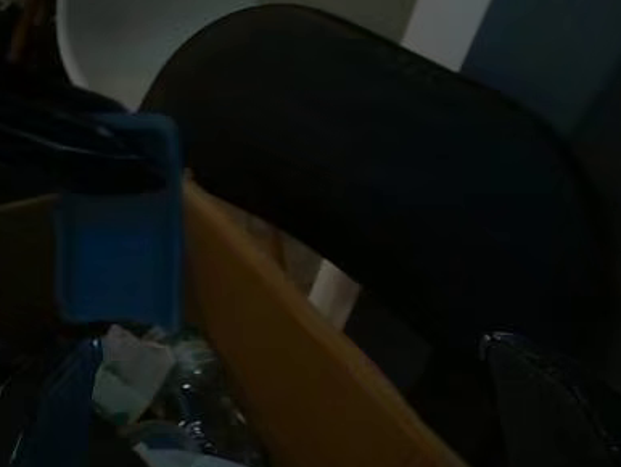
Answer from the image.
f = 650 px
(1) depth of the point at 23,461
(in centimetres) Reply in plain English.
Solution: The point at 23,461 has a depth from the camera of 7.3cm.
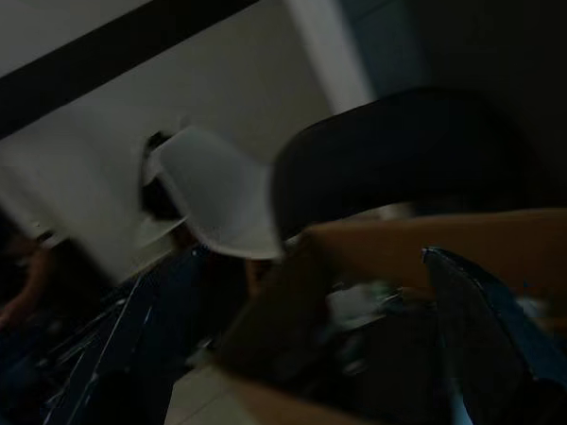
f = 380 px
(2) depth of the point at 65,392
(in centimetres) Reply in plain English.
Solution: The point at 65,392 has a depth from the camera of 6.3cm.
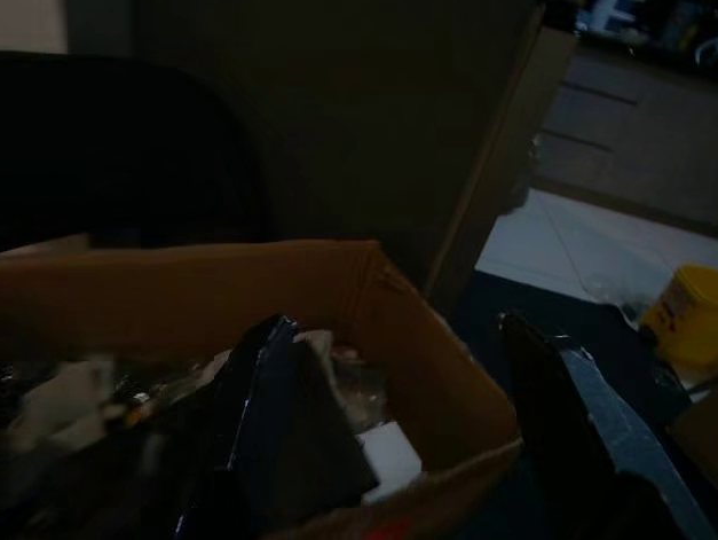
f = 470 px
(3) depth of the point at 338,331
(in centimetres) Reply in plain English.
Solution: The point at 338,331 has a depth from the camera of 67.0cm.
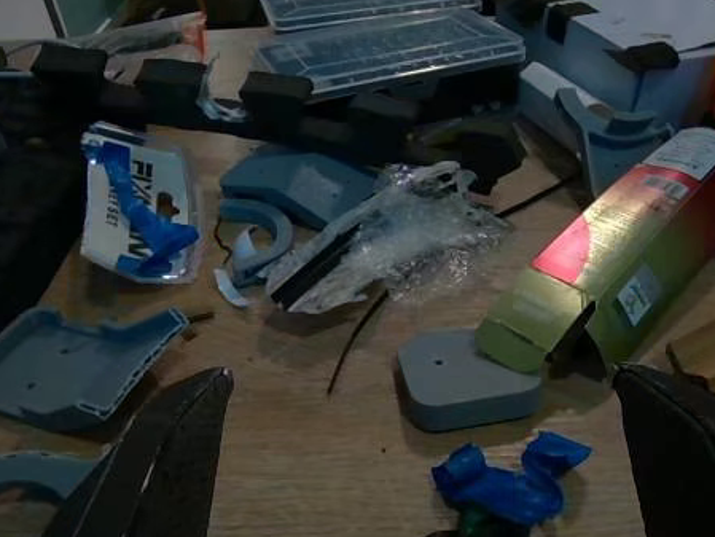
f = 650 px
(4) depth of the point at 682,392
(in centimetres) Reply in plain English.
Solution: The point at 682,392 has a depth from the camera of 8.9cm.
